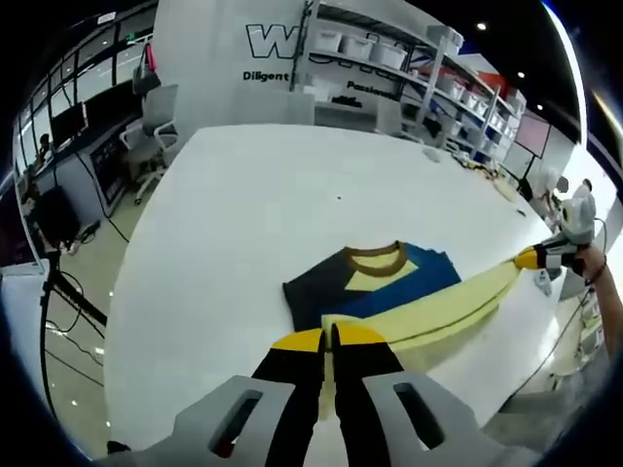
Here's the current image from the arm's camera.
What is the depth value of the point at (278, 102)?
Answer: 91.8 cm
how far away is the point at (437, 194) from the camera in this shot
Answer: 61.9 cm
The point at (367, 133) and the point at (278, 319): which is further from the camera?
Answer: The point at (367, 133)
For this photo, is the point at (310, 270) or the point at (276, 88) closer to the camera?
Answer: The point at (310, 270)
how far away is the point at (363, 154) from the camera in this shot
Answer: 72.8 cm
